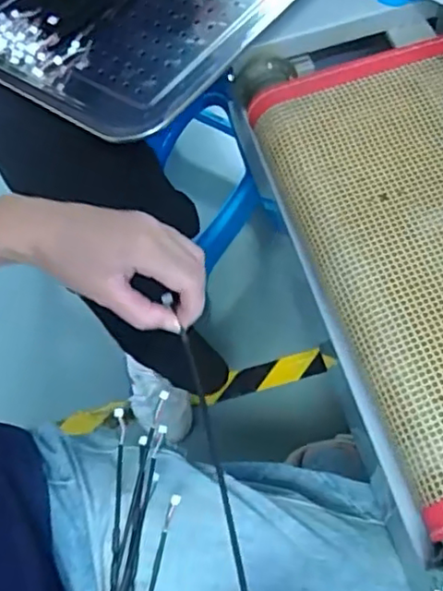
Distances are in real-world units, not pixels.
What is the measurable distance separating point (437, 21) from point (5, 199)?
0.439m

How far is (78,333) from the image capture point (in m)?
1.027

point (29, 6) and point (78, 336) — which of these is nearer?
point (29, 6)

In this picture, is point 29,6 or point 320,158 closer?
point 320,158

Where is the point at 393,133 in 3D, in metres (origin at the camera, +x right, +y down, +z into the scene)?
(0.152, -0.143, 0.505)

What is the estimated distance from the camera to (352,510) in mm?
582

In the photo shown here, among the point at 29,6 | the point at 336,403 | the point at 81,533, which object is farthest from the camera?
the point at 336,403

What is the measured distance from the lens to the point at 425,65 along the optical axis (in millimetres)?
529

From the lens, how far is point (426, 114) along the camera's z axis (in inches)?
19.88

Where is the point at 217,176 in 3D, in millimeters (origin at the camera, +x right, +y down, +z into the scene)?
(-1, -242, 1217)

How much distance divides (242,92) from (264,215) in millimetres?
542

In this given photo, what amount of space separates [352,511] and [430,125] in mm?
367

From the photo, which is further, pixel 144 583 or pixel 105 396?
pixel 105 396

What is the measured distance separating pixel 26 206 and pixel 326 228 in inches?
8.87

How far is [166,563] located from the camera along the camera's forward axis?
48.3 centimetres

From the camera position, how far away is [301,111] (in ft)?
1.723

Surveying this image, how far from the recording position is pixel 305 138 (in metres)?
0.515

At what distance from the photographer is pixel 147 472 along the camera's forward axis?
50.1cm

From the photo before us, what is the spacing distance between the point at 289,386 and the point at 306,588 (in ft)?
1.734

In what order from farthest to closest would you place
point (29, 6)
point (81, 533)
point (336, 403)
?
point (336, 403) → point (29, 6) → point (81, 533)

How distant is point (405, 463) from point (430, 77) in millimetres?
340

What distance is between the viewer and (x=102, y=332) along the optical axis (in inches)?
41.31

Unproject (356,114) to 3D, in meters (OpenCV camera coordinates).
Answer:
(0.121, -0.161, 0.514)
